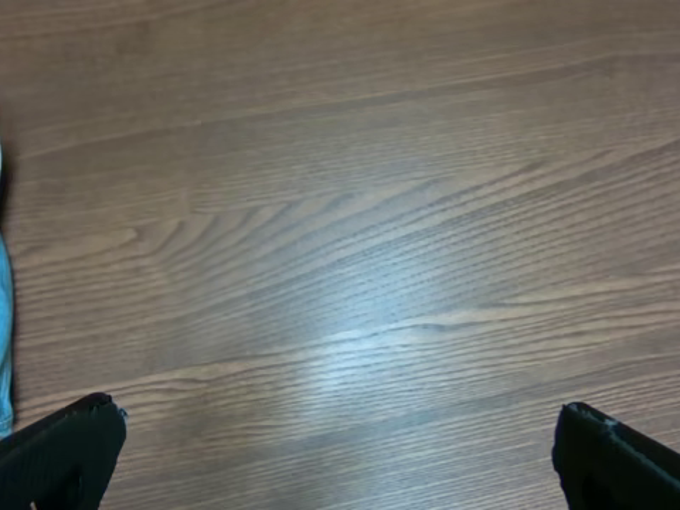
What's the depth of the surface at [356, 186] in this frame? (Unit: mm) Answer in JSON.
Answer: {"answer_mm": 412}
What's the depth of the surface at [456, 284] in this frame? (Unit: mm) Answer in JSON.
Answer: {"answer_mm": 395}
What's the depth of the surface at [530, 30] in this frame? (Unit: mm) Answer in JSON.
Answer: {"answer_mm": 473}
